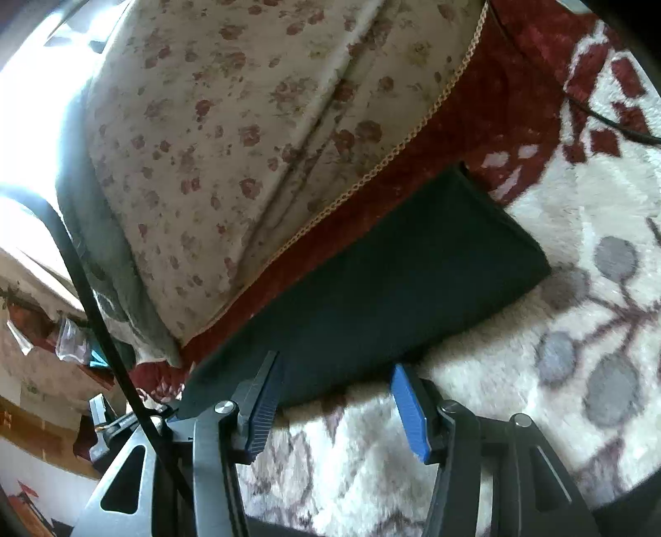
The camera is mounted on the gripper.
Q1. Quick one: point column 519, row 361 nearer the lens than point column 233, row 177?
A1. yep

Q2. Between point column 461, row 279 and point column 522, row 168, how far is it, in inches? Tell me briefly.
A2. 3.7 inches or so.

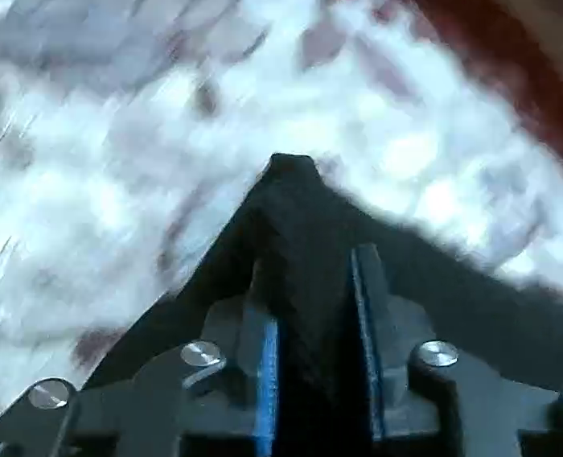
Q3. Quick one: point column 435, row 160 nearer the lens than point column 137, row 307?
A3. nope

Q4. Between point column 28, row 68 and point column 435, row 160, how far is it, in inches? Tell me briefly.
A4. 7.3 inches or so.

